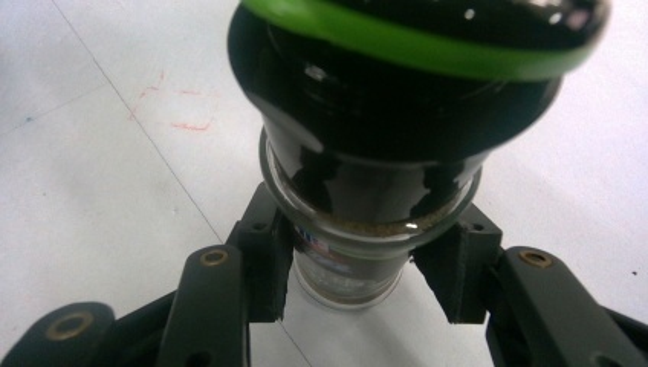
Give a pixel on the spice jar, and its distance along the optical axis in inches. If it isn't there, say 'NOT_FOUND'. (x=349, y=263), 2.5 inches
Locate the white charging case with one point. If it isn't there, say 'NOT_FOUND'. NOT_FOUND
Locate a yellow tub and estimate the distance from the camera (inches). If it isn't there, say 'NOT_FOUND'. NOT_FOUND
